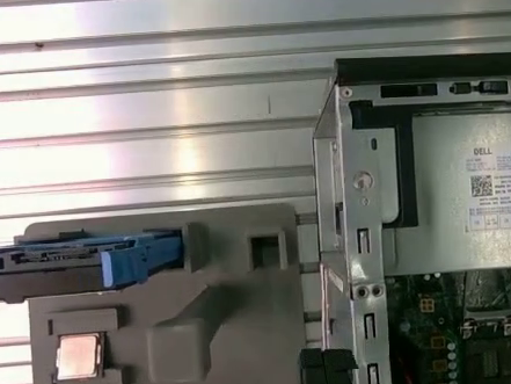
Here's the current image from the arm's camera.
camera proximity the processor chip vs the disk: the disk
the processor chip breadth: 0.035 m
